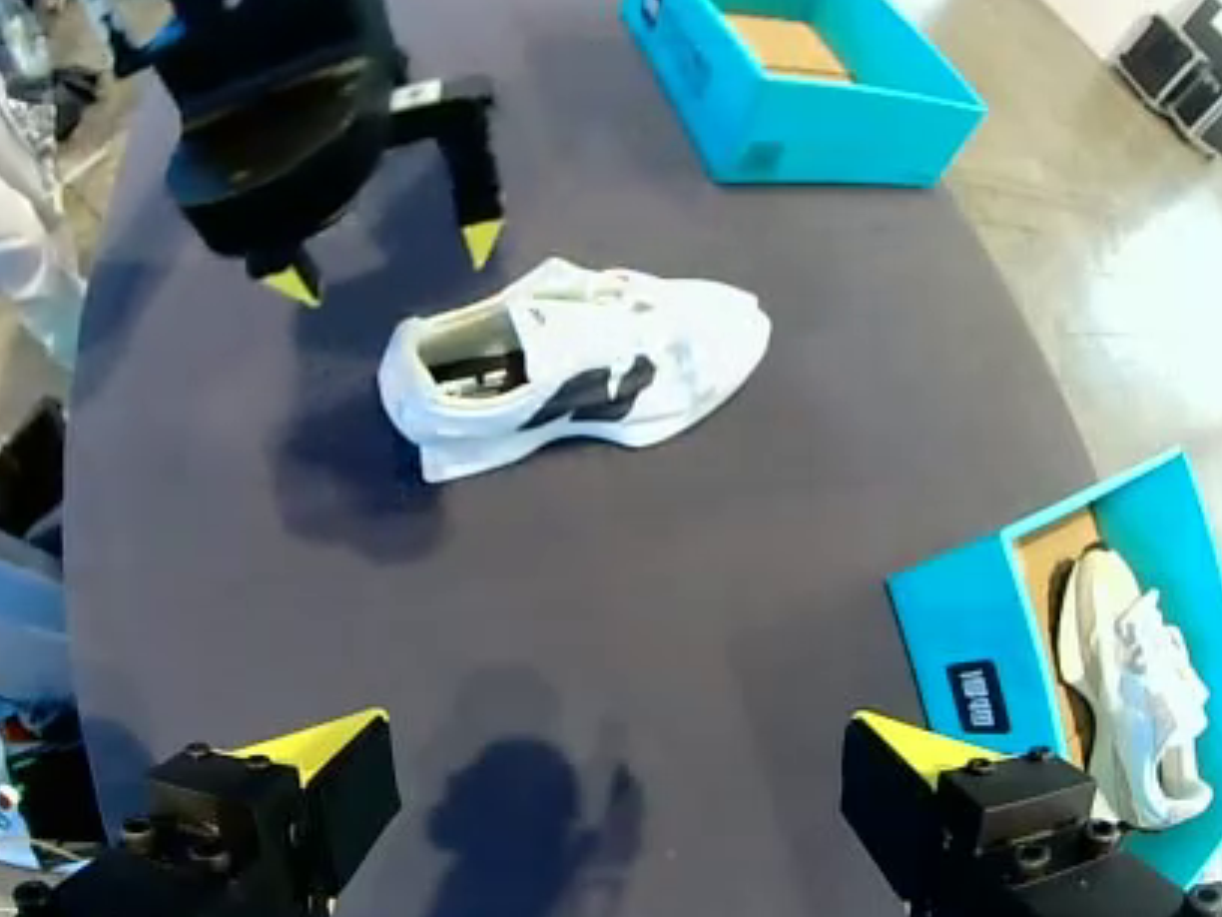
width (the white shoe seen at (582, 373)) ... 130 mm
